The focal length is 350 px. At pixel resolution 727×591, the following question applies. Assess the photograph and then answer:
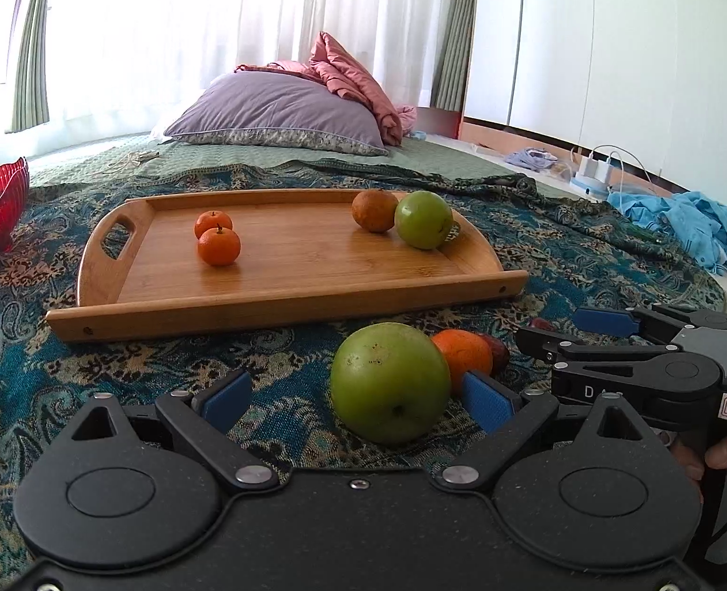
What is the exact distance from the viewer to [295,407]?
16.7cm

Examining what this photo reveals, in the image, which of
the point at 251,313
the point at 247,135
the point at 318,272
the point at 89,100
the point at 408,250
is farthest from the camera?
the point at 89,100

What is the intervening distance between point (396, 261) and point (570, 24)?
141.4 cm

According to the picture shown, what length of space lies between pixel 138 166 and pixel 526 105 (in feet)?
4.74

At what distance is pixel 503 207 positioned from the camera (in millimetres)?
583

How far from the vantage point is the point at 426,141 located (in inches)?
52.56

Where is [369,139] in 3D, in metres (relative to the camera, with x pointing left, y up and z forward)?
(-0.017, 0.435, 0.914)

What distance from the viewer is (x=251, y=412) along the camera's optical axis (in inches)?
6.41

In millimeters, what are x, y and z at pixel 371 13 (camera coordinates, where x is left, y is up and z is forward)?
(-44, 1428, 1370)

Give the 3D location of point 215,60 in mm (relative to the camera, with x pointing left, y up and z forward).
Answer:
(684, 1086, 1262)

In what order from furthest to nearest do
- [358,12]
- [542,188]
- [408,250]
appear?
[358,12], [542,188], [408,250]

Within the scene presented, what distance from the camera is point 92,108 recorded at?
44.17 inches

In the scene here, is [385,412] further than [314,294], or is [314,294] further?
[314,294]

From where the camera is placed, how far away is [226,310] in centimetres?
20.3

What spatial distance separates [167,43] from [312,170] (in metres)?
1.32

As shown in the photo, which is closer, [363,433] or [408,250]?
[363,433]

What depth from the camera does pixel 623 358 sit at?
141 mm

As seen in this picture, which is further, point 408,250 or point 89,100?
point 89,100

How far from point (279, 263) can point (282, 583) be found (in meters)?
0.27

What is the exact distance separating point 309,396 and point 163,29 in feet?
5.83

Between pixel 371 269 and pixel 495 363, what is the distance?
0.14 m

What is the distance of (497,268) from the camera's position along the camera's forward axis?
11.57 inches

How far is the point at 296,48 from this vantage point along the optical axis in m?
1.34
